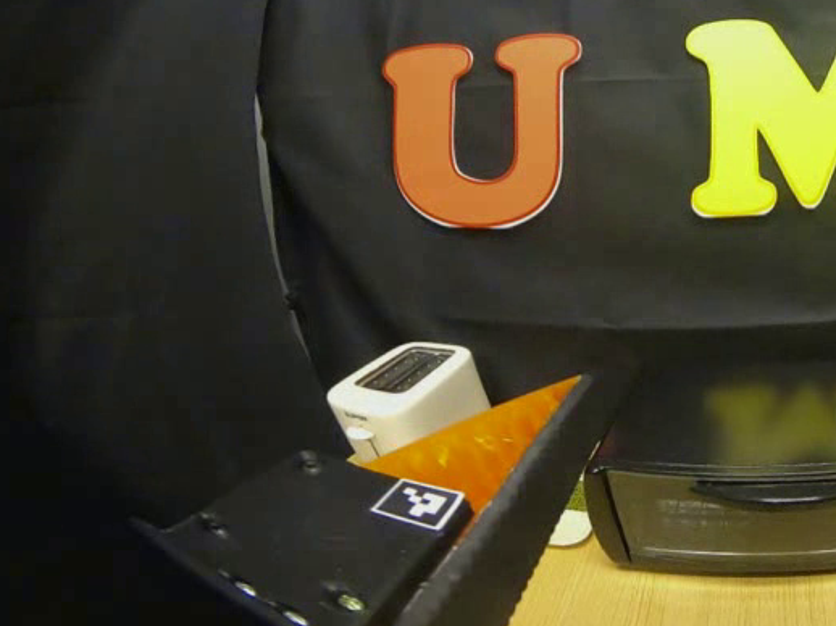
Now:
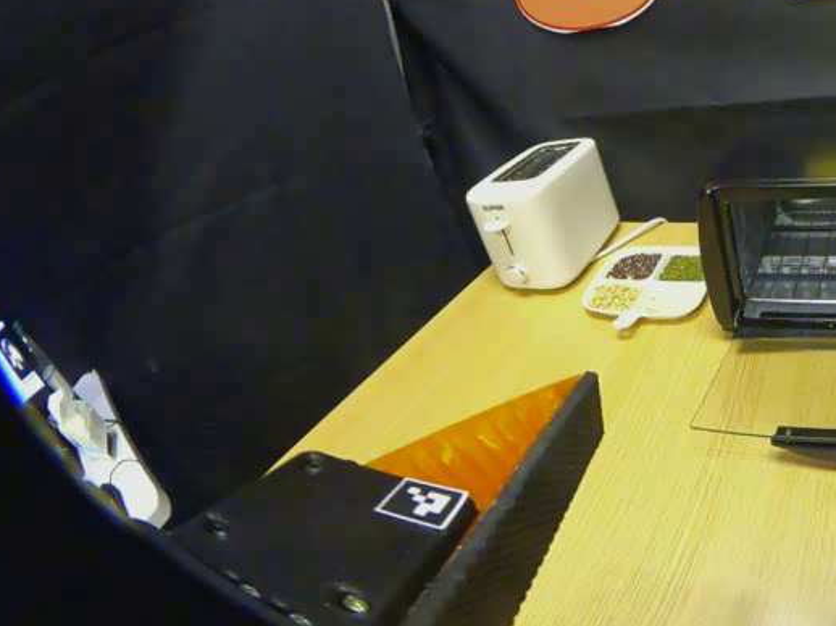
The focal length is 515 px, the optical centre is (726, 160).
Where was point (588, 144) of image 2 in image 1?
[464, 355]
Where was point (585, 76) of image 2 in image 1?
[465, 275]
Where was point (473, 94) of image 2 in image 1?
[344, 269]
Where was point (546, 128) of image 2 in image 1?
[421, 323]
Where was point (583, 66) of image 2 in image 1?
[464, 265]
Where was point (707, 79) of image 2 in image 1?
[595, 298]
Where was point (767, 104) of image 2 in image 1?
[660, 330]
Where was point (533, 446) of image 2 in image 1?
on the gripper
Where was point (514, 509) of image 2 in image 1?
on the gripper
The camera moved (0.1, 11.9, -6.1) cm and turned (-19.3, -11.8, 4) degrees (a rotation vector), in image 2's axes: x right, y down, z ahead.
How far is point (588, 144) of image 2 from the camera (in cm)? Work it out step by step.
In image 1: (464, 355)
Lens distortion: too large to triangulate
Depth by eye ≈ 71.6 cm
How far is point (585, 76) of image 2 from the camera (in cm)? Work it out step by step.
In image 1: (465, 275)
Lens distortion: too large to triangulate
Depth by eye ≈ 76.3 cm
